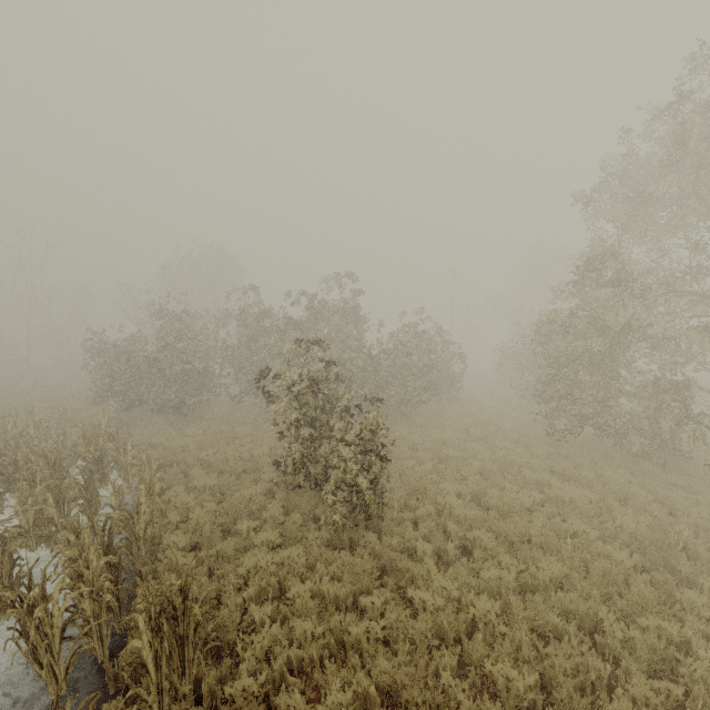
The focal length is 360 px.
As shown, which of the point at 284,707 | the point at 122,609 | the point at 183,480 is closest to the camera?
the point at 284,707

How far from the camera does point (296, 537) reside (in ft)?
26.5

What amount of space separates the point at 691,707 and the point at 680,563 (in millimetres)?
3393

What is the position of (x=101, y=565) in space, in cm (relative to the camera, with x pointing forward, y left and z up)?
(554, 396, -328)

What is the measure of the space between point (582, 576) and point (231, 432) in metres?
12.8

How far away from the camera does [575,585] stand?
6.49 metres

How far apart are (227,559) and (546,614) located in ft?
19.5

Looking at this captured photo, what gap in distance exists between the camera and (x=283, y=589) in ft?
22.0

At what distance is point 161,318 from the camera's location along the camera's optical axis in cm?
2061

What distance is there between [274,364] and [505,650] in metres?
14.1

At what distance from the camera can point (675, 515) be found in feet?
30.3

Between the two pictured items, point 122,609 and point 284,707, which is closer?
point 284,707

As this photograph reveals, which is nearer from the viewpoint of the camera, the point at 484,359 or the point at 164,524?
the point at 164,524

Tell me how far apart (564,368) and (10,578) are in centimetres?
1599

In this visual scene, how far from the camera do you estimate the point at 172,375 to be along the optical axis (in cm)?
1998

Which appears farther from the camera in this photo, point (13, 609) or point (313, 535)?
point (313, 535)

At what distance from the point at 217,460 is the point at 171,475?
148cm

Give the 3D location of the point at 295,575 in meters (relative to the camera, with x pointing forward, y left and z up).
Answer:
(7.00, 1.17, -4.34)

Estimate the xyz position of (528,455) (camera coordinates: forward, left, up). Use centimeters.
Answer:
(1252, -612, -354)

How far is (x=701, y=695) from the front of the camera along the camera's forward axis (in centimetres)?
439

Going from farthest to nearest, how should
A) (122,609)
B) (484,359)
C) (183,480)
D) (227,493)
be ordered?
(484,359), (183,480), (227,493), (122,609)
